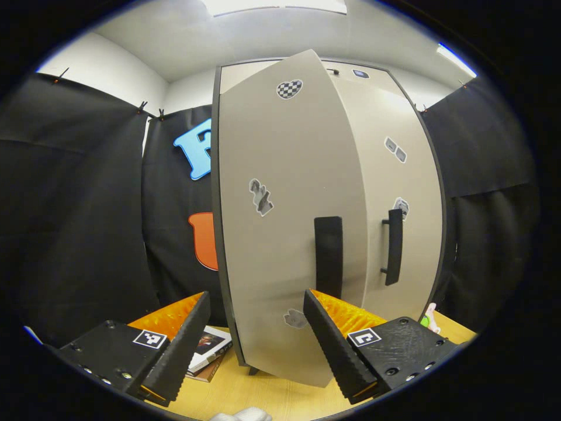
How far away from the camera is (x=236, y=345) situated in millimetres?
328

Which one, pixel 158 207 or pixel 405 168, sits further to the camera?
pixel 158 207

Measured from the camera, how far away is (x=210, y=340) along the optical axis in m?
0.491

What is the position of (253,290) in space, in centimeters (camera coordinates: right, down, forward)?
(-4.6, 16.4, 30.5)

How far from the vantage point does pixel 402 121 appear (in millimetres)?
276

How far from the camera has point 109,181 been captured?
1.792 ft

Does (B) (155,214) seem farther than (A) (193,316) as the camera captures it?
Yes

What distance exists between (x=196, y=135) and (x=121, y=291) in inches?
37.27

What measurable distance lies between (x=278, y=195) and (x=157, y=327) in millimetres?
247

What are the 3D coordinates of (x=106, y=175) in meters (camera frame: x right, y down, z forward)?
(-0.743, -0.179, 0.526)

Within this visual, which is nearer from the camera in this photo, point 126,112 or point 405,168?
point 405,168

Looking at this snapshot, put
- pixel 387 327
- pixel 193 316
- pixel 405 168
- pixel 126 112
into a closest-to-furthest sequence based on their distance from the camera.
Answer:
pixel 387 327
pixel 193 316
pixel 405 168
pixel 126 112

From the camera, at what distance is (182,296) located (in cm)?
76.8

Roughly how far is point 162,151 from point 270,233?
2.880 ft

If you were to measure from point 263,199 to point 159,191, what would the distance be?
0.754m

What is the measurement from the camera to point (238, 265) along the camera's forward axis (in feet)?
1.042

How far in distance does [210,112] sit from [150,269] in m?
0.992

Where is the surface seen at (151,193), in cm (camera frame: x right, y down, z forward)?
(-63.6, -10.1, 76.6)

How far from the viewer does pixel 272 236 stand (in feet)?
0.947

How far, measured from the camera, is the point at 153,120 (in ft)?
2.564

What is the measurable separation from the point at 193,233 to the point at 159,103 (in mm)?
1406

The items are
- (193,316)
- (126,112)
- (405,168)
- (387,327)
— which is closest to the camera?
(387,327)

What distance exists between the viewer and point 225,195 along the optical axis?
32.6 centimetres
